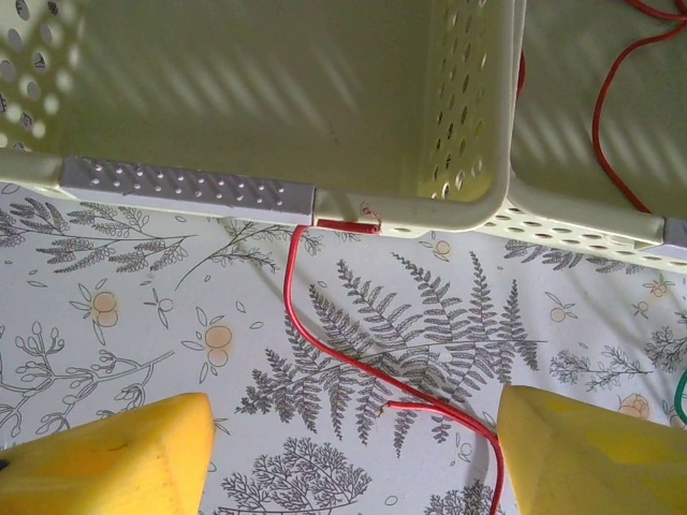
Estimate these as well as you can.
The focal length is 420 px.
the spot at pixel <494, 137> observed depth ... 5.7 inches.
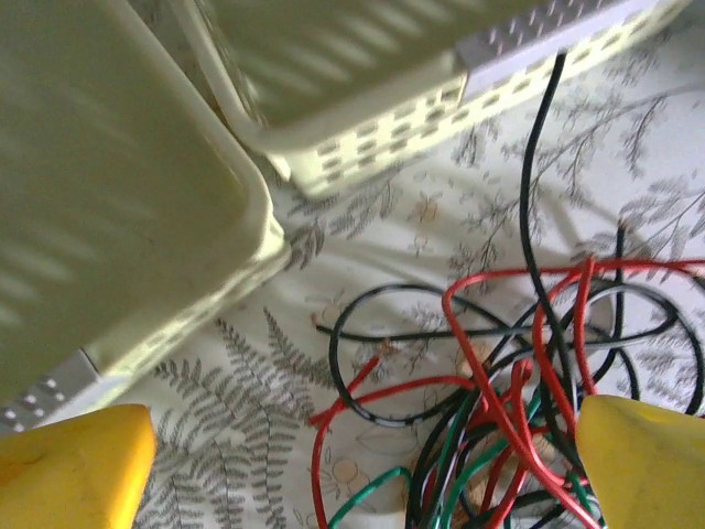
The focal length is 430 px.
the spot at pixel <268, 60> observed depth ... 8.2 inches.
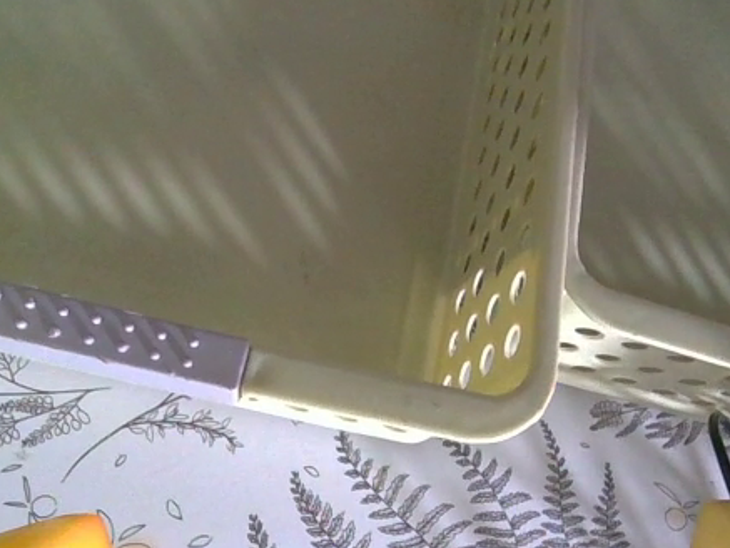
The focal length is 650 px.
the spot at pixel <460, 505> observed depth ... 8.2 inches.
